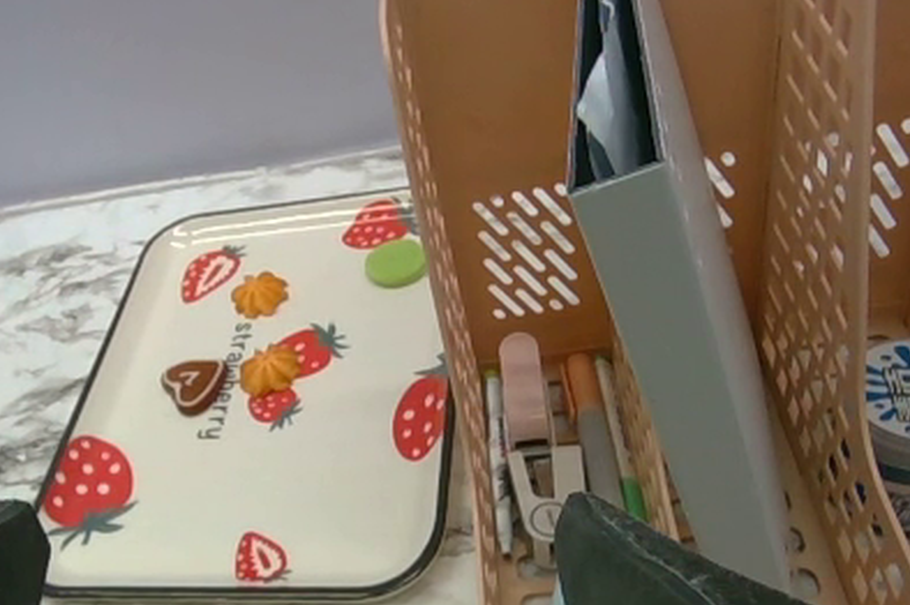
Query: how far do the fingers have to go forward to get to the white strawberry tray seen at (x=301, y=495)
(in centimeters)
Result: 22.6 centimeters
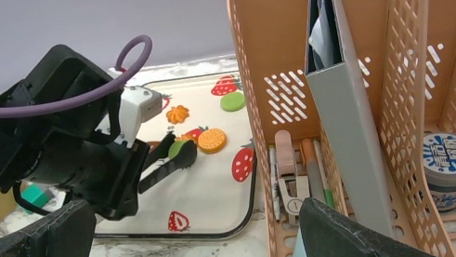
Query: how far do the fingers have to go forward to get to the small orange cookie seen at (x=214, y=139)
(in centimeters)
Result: 32.8 centimeters
